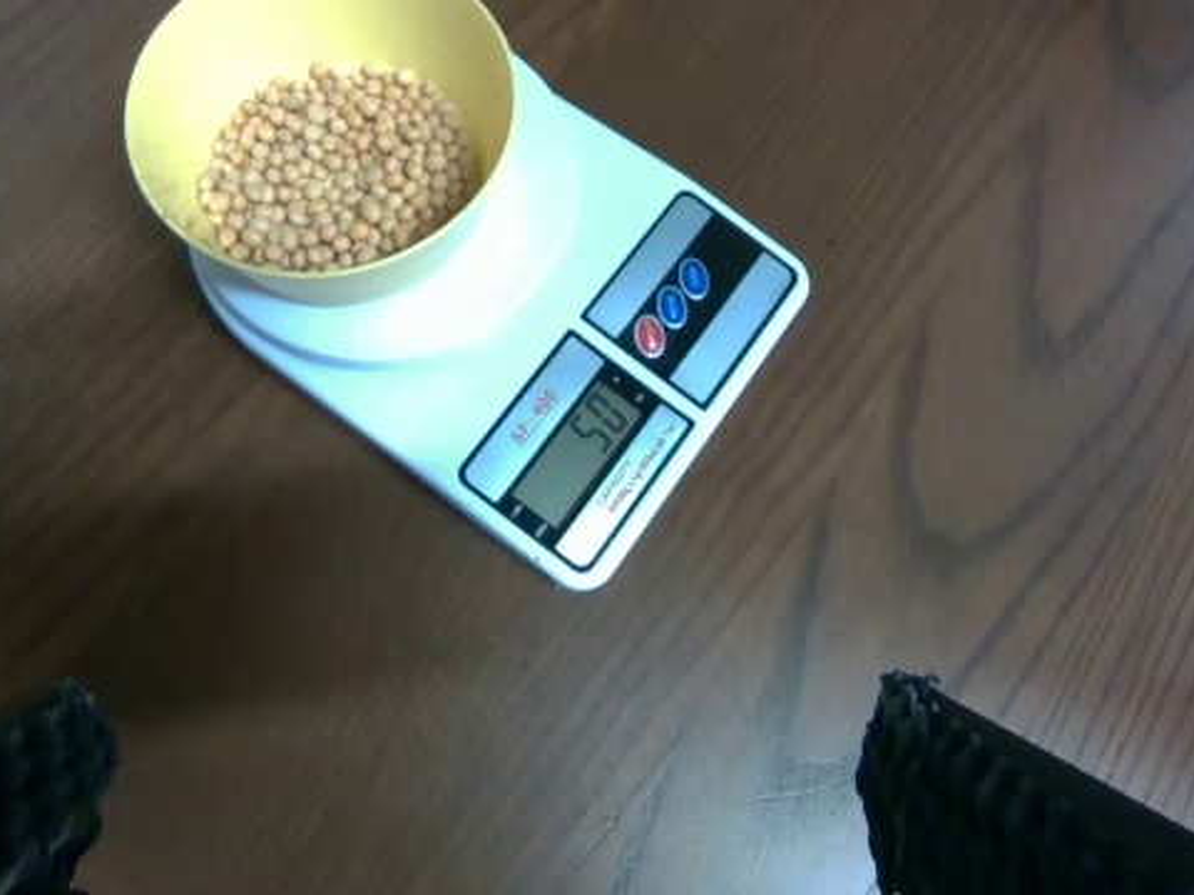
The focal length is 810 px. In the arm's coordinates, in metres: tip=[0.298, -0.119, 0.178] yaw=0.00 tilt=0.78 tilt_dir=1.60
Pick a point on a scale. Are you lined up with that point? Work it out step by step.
Scale: pixel (767, 279)
Spot straight below the gripper: (501, 725)
Offset right in the image ~ 0.097 m
Offset up in the image ~ 0.158 m
Image right, in the arm's axes = (cos(yaw), sin(yaw)) = (cos(0.00), sin(0.00)) = (1.000, 0.000)
Image up, in the arm's axes = (-sin(yaw), cos(yaw)) = (0.000, 1.000)
Move = offset right * image right + offset up * image up = 0.097 * (1.000, 0.000) + 0.158 * (0.000, 1.000) = (0.097, 0.158) m
Goal = tip + move = (0.298, -0.119) + (0.097, 0.158) = (0.395, 0.039) m
Distance to move = sqrt(0.097**2 + 0.158**2) = 0.185 m
Lined up (within 0.02 m)? 0.185 >= 0.02, so no
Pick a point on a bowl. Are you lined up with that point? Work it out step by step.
Bowl: pixel (165, 108)
Spot straight below the gripper: (501, 725)
Offset right in the image ~ -0.110 m
Offset up in the image ~ 0.188 m
Image right, in the arm's axes = (cos(yaw), sin(yaw)) = (cos(0.00), sin(0.00)) = (1.000, 0.000)
Image up, in the arm's axes = (-sin(yaw), cos(yaw)) = (0.000, 1.000)
Move = offset right * image right + offset up * image up = -0.110 * (1.000, 0.000) + 0.188 * (0.000, 1.000) = (-0.110, 0.188) m
Goal = tip + move = (0.298, -0.119) + (-0.110, 0.188) = (0.188, 0.069) m
Distance to move = sqrt((-0.110)**2 + 0.188**2) = 0.218 m
Lined up (within 0.02 m)? 0.218 >= 0.02, so no
